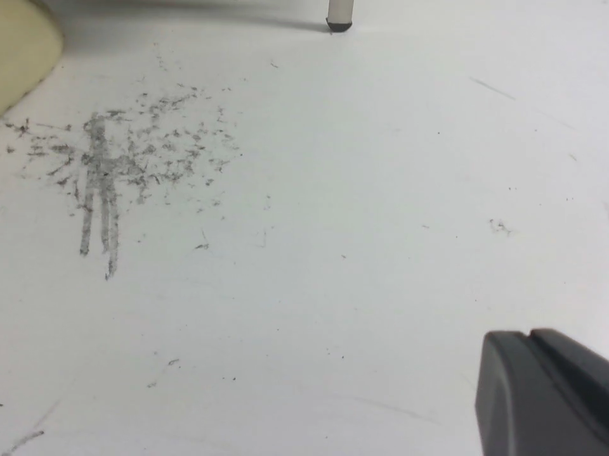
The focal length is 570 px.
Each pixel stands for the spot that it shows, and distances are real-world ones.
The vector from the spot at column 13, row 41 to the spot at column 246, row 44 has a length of 17.2 centimetres.
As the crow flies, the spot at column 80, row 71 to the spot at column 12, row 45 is 5.8 centimetres.
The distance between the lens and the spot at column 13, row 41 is 37.5 centimetres.
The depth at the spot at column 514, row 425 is 9.2 centimetres.
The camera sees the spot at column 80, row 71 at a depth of 42.7 centimetres.
